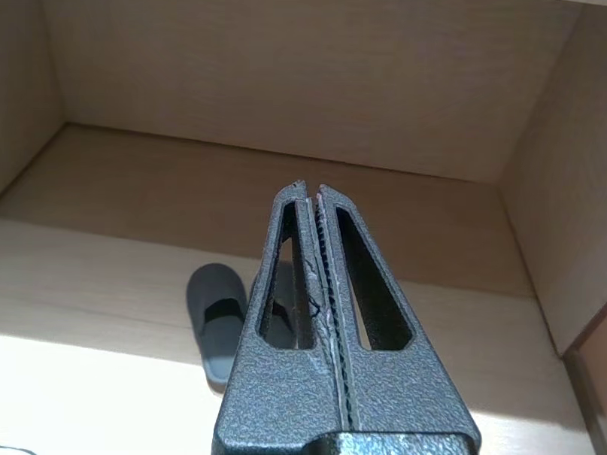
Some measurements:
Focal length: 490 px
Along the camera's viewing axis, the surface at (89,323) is 0.836 m out.
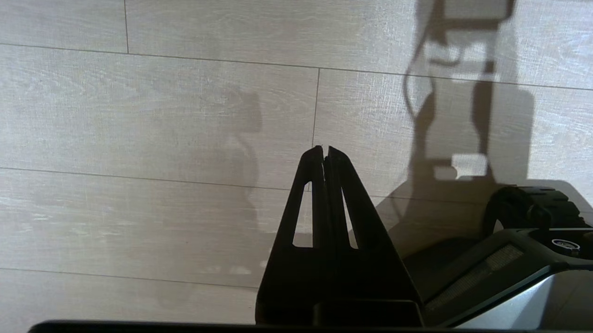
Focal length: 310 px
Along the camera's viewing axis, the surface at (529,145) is 0.480 m out.
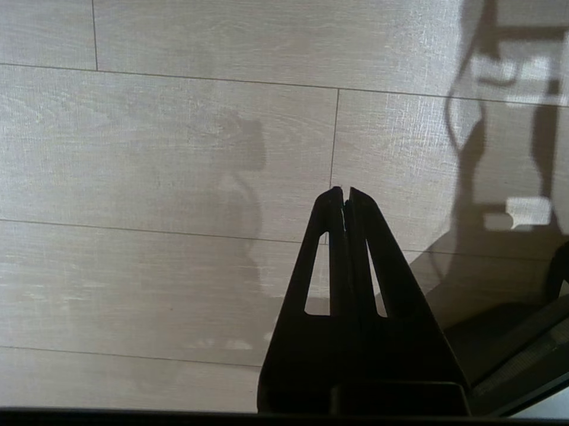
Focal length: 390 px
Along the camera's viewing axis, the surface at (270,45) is 0.450 m out.
